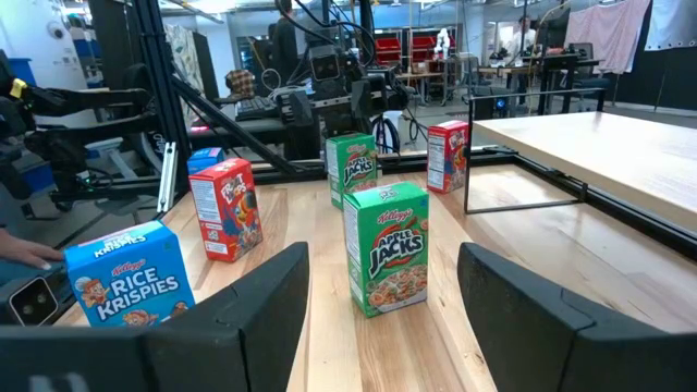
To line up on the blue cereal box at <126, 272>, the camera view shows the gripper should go down.
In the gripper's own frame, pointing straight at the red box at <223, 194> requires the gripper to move down.
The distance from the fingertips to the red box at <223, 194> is 0.373 m.
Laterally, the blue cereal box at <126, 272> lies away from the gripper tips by 0.182 m to the left.
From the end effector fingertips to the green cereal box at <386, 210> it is 0.208 m.
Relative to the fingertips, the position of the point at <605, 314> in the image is lower.
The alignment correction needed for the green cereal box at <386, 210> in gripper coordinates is 0.018 m to the right and 0.065 m down.
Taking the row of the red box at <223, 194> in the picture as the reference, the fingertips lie below it.
